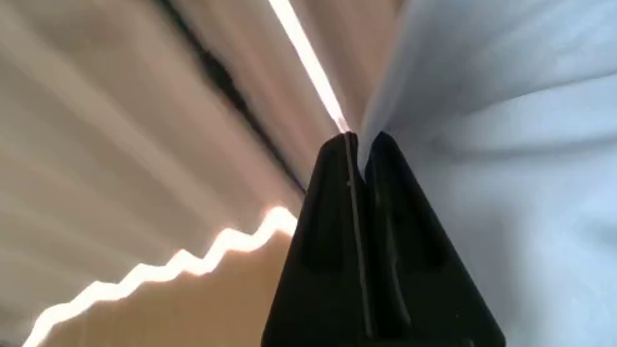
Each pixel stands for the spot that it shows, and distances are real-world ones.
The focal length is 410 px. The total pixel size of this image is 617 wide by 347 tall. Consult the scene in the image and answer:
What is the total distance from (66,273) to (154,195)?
47.0 centimetres

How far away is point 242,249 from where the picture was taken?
1.38 metres

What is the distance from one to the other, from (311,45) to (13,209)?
0.84 metres

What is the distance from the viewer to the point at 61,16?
2.332 feet

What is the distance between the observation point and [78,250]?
123.9 centimetres

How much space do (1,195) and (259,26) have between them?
0.74 metres

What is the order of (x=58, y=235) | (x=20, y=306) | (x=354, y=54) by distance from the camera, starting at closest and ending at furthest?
1. (x=354, y=54)
2. (x=58, y=235)
3. (x=20, y=306)

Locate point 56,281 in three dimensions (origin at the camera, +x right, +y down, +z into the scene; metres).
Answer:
(-0.805, 0.345, 1.347)

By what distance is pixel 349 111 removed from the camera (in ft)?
3.31

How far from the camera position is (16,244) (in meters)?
1.15

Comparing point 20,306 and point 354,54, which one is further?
point 20,306

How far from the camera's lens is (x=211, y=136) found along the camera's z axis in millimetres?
1017

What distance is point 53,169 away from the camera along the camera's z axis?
0.96 metres

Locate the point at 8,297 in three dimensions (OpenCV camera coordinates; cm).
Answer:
(-96.9, 40.1, 136.7)

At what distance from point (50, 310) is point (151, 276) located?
40.5 centimetres

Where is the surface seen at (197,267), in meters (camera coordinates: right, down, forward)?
(-0.375, 0.317, 1.413)

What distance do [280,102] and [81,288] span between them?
3.258ft

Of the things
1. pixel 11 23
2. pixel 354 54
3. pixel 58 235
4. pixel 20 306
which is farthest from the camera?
pixel 20 306

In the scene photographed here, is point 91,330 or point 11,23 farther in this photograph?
point 91,330

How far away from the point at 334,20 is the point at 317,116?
249mm

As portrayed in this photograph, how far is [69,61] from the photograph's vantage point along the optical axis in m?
0.77

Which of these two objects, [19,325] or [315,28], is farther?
[19,325]

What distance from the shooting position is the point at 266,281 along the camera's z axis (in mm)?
1275
